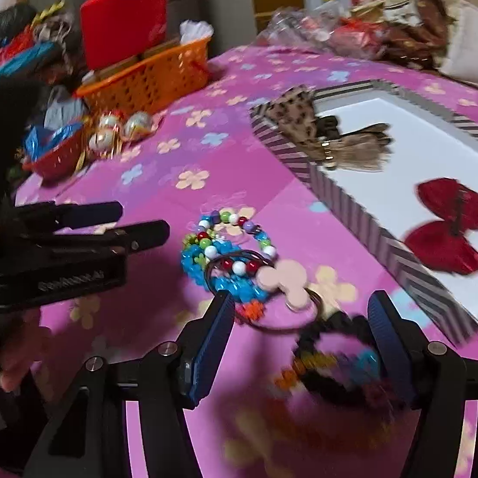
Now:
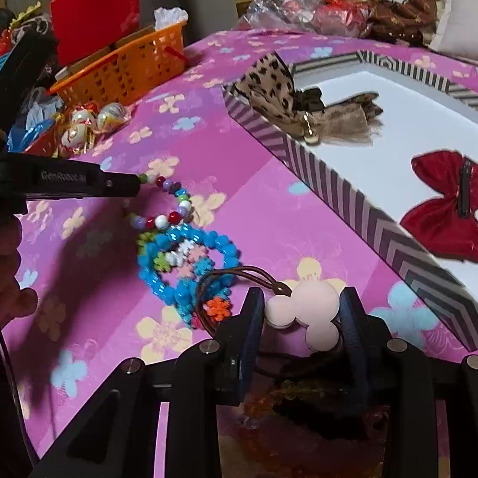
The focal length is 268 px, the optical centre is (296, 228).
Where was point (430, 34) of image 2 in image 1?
[441, 57]
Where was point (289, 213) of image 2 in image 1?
[310, 228]
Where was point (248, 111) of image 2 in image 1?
[274, 135]
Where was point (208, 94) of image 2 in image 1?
[233, 112]
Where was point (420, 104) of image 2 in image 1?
[426, 133]
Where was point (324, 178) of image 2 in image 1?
[341, 200]
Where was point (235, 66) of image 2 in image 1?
[257, 84]
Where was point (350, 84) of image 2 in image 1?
[364, 110]
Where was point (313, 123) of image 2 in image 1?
[331, 149]
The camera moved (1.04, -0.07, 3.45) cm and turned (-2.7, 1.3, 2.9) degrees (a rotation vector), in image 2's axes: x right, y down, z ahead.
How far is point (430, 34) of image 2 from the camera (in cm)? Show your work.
Match in image 1: (441, 57)
Lens distortion: too large to triangulate
Depth: about 58.8 cm
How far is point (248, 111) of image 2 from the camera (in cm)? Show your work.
Match in image 1: (274, 135)
Lens distortion: too large to triangulate
Depth: about 22.1 cm
